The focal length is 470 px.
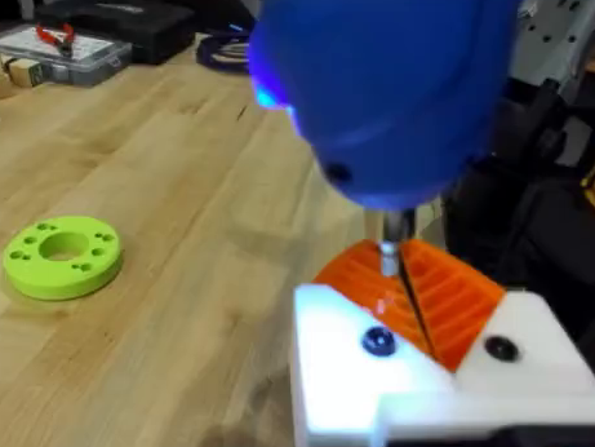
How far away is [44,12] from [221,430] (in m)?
0.769

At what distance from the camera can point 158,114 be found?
63.2 centimetres

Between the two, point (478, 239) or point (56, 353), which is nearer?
point (56, 353)

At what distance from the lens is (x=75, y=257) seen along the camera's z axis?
0.390 m

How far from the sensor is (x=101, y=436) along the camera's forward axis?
0.901 feet

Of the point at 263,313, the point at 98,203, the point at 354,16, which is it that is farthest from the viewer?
the point at 98,203

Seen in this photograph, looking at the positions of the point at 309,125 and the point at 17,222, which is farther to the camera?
the point at 17,222

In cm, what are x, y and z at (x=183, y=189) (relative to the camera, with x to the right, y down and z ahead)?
(-12.1, -3.6, 49.6)

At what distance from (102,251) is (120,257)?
0.055 feet

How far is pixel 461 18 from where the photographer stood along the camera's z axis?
0.243 feet

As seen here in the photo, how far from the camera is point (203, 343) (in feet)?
1.111

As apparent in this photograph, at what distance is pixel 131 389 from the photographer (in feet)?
0.988

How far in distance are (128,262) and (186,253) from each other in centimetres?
5.0

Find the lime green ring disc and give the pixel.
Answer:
(62, 256)

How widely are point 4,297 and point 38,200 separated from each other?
0.429 feet

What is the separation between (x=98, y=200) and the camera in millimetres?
460

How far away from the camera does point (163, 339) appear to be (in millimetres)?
337

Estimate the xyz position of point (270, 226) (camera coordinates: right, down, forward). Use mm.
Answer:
(-27, 3, 463)
